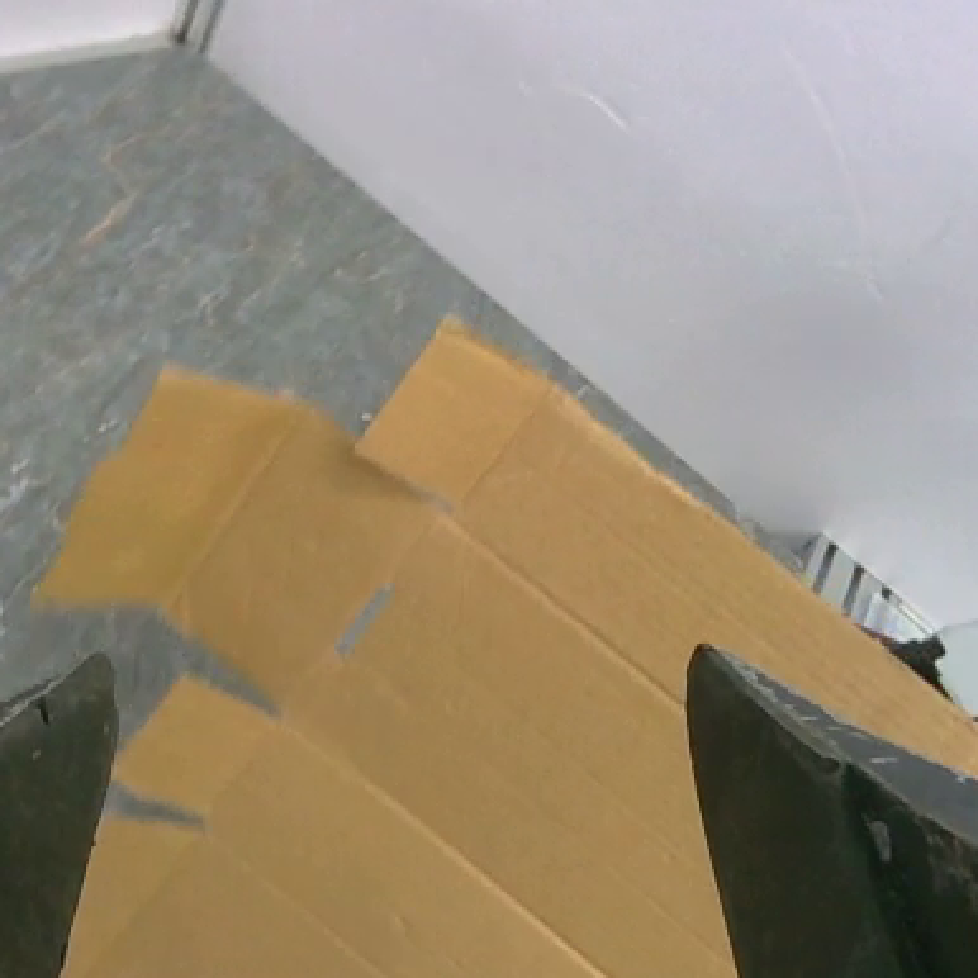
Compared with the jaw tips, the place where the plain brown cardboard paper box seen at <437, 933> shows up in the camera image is lower.
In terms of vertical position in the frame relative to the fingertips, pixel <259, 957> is further down.
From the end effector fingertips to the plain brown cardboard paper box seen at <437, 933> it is 20.5 cm.
